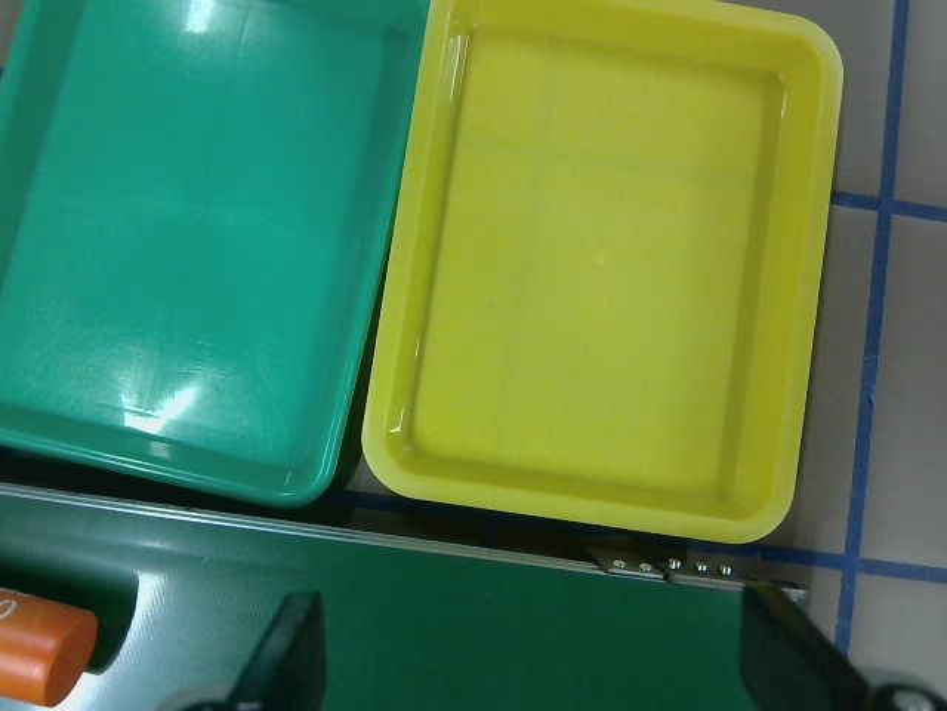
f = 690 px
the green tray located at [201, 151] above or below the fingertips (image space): above
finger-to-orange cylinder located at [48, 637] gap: 29.8 centimeters
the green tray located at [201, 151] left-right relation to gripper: left
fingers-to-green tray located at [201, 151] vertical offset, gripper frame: up by 15.6 centimeters
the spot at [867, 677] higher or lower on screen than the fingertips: lower
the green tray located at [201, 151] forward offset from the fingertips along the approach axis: 30.0 centimeters
